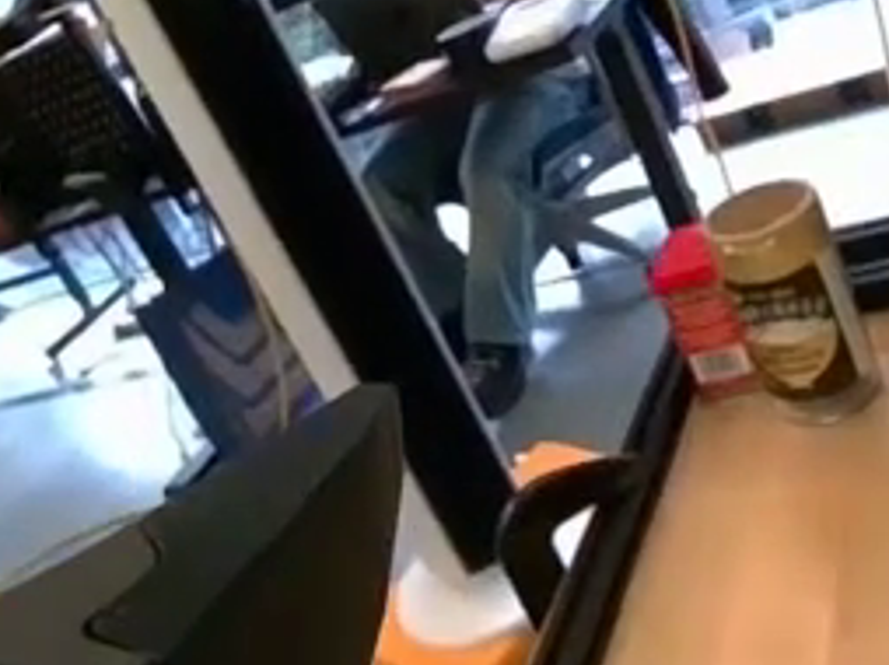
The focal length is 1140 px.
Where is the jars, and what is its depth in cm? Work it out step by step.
Pixel: (775, 306)
Edges: (756, 187), (832, 417)
Size in pixels = sqrt((832 - 756)^2 + (417 - 187)^2) = 242 px
Physical size ≈ 11.9 cm
Depth = focal length * physical size / size in pixels = 1140 * 11.9 / 242 = 56.1 cm
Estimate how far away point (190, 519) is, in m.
0.08
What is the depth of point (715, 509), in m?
0.54
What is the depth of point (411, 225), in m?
2.71
